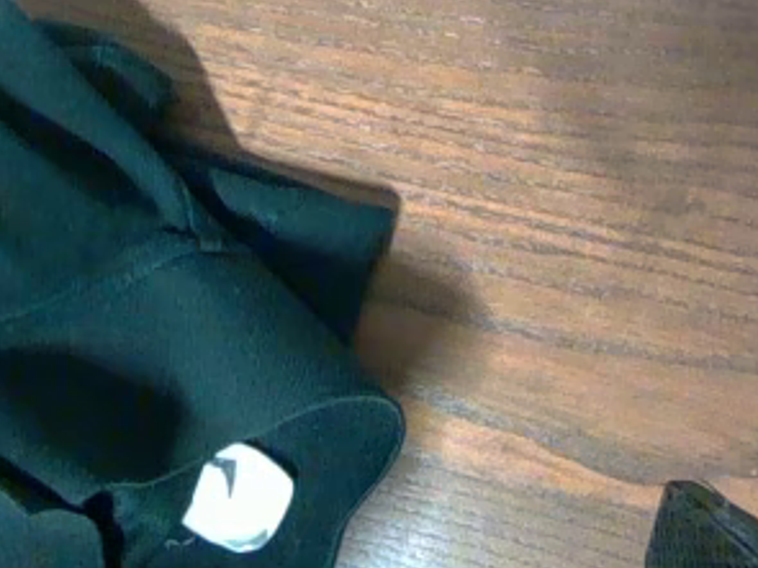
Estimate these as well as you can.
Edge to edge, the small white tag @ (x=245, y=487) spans 3 cm.
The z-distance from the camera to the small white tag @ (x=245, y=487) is 26 cm.
